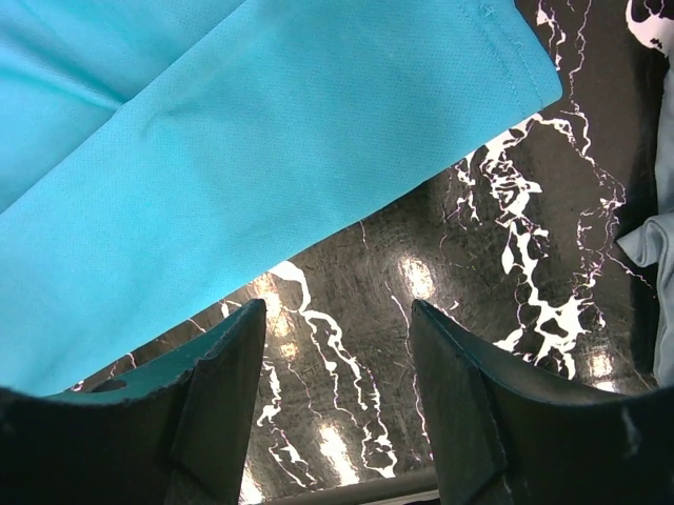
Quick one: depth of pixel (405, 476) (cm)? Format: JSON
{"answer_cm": 29.3}
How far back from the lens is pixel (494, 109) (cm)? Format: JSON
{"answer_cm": 18.6}
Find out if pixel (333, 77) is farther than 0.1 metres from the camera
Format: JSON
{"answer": true}
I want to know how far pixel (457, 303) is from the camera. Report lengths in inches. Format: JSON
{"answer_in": 9.6}
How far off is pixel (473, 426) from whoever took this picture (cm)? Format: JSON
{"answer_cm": 8.1}
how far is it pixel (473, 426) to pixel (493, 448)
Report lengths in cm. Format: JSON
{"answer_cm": 1.1}
